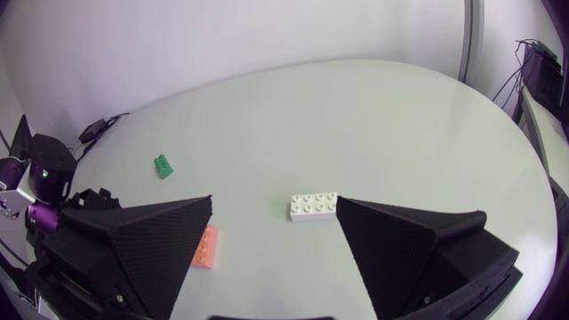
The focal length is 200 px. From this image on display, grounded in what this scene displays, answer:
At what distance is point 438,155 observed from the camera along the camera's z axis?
0.27m

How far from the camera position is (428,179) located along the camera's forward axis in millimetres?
250

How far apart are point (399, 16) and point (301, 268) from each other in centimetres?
78.2

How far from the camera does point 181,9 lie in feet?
1.75

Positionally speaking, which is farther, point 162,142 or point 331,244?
point 162,142

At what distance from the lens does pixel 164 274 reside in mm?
60

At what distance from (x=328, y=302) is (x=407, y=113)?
0.39 meters

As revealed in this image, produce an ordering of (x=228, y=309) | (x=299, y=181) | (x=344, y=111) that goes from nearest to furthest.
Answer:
(x=228, y=309) → (x=299, y=181) → (x=344, y=111)

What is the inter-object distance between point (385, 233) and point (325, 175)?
250 millimetres

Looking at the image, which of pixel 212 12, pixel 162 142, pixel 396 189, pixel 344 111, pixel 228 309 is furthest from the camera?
pixel 212 12

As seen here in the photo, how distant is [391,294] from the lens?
53mm

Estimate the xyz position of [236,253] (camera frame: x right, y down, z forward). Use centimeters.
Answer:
(-5.6, 14.1, 24.6)

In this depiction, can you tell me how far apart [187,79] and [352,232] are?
833 millimetres

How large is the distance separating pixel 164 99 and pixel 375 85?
841mm

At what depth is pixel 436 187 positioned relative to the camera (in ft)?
0.77

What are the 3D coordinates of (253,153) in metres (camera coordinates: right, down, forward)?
(-0.044, 0.007, 0.386)

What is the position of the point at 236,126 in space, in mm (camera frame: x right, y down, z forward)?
(-97, -54, 471)

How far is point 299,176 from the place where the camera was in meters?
0.32

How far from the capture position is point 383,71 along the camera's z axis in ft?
1.71

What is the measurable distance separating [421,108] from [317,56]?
0.41 m

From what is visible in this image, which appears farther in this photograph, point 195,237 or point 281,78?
point 281,78

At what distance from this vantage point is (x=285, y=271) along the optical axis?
0.708ft

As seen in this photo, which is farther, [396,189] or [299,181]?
[299,181]
